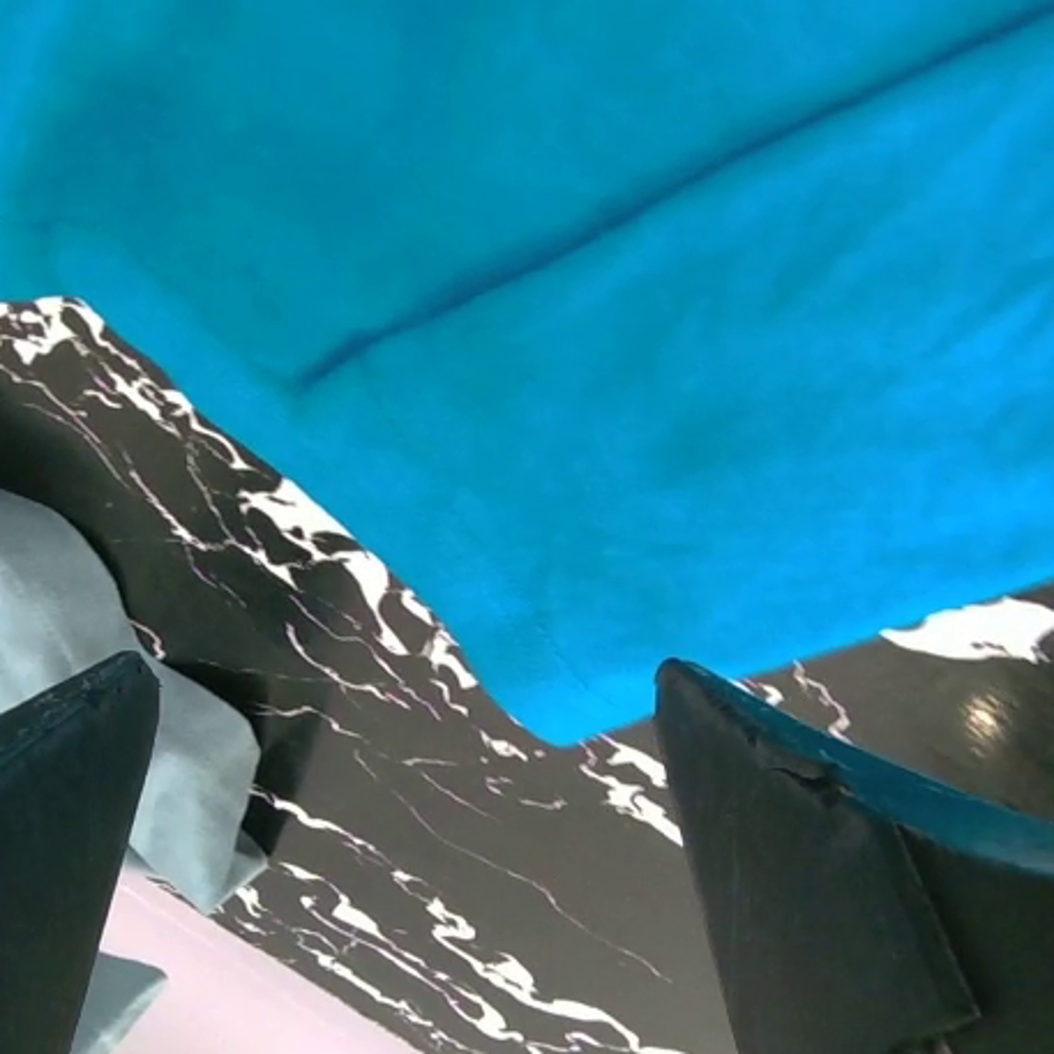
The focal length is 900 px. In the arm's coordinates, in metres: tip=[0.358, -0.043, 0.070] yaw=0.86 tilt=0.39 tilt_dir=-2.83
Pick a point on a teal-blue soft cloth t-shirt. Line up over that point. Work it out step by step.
Teal-blue soft cloth t-shirt: at (706, 333)
Going straight down, the gripper lands at: (490, 510)
Gap right in the picture ≈ 0.035 m
Gap up in the picture ≈ 0.044 m
Picture right, in the arm's axes = (cos(yaw), sin(yaw)) = (cos(0.86), sin(0.86)) = (0.652, 0.758)
Picture up, in the arm's axes = (-sin(yaw), cos(yaw)) = (-0.758, 0.652)
Move = gap right × picture right + gap up × picture up = 0.035 × (0.652, 0.758) + 0.044 × (-0.758, 0.652) = (-0.011, 0.055) m
Target = tip + move = (0.358, -0.043) + (-0.011, 0.055) = (0.347, 0.012) m
Length of the move = √((-0.011)² + 0.055²) = 0.056 m
Lined up before the move (within 0.02 m)? 0.056 ≥ 0.02, so no
